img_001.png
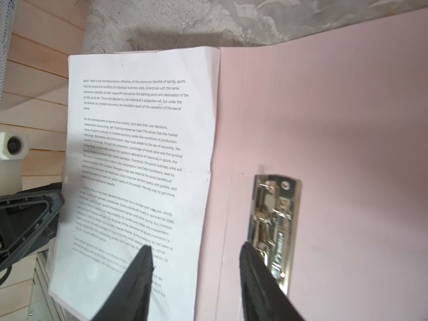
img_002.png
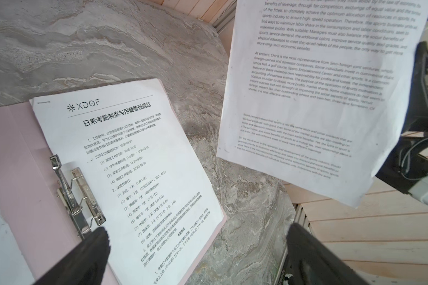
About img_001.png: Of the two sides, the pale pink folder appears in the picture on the right.
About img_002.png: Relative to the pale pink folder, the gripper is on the right.
